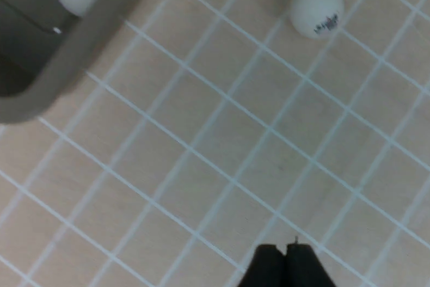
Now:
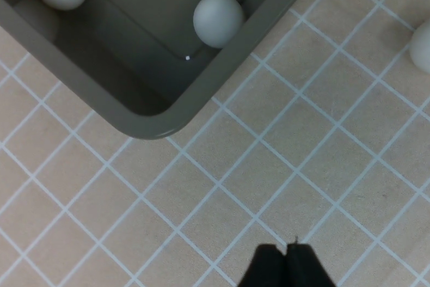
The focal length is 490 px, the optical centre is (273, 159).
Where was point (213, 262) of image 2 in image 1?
[112, 253]
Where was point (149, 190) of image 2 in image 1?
[30, 182]
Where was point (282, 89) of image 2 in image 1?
[167, 64]
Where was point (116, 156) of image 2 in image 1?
out of view
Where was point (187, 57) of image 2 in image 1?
[56, 30]
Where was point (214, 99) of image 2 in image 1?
[91, 75]
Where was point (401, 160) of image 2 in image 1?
[293, 130]
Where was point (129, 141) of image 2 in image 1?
[1, 128]
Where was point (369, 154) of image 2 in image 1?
[262, 125]
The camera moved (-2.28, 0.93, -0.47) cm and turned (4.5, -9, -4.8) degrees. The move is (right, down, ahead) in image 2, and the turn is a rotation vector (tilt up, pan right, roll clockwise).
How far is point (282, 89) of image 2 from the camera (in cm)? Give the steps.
Same point in image 1: (167, 64)
Lens distortion: small
Corrected for the turn = (167, 64) rotated by (-4.5, 9, 4.8) degrees = (253, 100)
Shift in x = 253 - 282 = -29 px
Pixels from centre = 253 - 273 = -20 px
Depth = (focal length · move right - pixels from centre · move ahead) / shift = (490 · (-2.28) - (-20) · (-0.47)) / (-29) = (-1117.2 - 9.4) / (-29) = -1126.6 / (-29) = 38.8 cm
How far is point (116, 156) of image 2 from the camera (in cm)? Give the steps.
Same point in image 1: out of view, so can't triangulate
Depth by eye ≈ 39.4 cm
